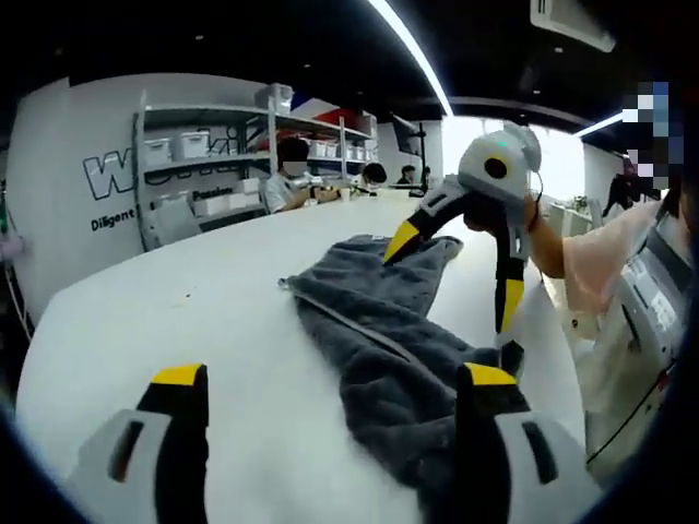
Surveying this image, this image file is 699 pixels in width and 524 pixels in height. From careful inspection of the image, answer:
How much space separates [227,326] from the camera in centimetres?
28.7

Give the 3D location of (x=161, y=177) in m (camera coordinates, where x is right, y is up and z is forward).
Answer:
(-1.879, 0.875, 1.671)

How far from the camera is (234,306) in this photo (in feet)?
1.120

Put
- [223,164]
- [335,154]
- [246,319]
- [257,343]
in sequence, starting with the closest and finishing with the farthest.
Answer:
[257,343] < [246,319] < [223,164] < [335,154]

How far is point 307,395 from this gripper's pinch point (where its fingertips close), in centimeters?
10.2

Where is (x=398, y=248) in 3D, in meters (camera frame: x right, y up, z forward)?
(0.053, 0.014, 0.225)

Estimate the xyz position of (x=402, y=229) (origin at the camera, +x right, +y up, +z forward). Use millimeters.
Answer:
(59, 34, 230)

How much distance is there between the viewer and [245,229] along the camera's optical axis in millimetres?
932

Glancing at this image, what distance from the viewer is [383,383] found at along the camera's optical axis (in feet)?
0.598

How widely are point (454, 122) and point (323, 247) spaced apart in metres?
5.782

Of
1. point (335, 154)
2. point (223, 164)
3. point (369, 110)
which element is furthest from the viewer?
point (369, 110)

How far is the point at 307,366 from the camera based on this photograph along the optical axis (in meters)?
0.225

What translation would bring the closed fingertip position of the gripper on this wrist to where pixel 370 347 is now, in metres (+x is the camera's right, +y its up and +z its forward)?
(0.028, -0.032, 0.087)

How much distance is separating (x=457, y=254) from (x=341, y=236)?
361 millimetres

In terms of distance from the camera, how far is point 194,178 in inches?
80.10

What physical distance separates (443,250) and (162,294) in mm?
625

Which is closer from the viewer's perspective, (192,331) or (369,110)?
(192,331)

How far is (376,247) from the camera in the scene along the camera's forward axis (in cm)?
53.8

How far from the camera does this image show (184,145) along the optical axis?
1.452 metres

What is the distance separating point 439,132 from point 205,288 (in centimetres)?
599.6

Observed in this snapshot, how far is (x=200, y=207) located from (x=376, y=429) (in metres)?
2.447

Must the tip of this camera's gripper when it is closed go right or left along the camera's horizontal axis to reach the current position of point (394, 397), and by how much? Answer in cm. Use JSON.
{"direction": "right", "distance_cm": 4.5}

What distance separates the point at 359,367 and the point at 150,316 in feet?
1.238

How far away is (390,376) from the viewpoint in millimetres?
188

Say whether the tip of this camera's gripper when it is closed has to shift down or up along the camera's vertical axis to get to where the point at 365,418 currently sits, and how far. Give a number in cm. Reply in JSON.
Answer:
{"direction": "down", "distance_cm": 7.2}

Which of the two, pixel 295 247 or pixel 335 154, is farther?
pixel 335 154
